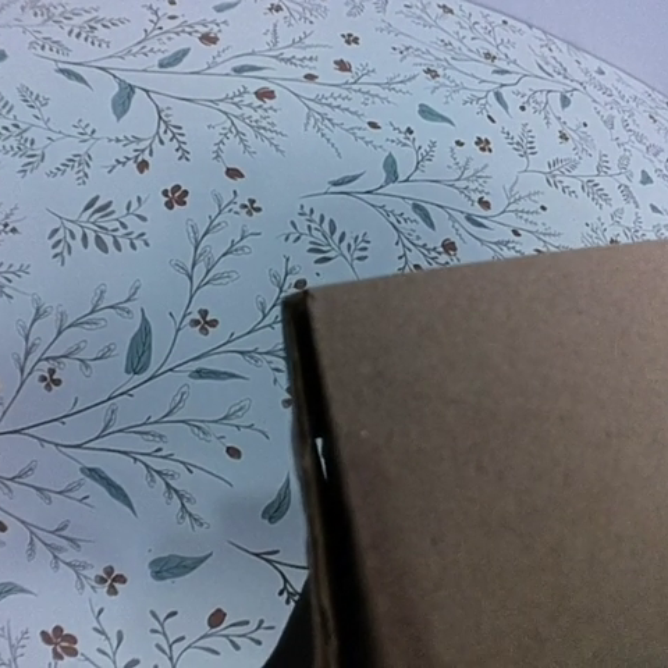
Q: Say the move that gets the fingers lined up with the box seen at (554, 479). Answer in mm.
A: 22 millimeters to the right and 52 millimeters up, then it's aligned.
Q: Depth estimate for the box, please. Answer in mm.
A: I'd say 47 millimeters.
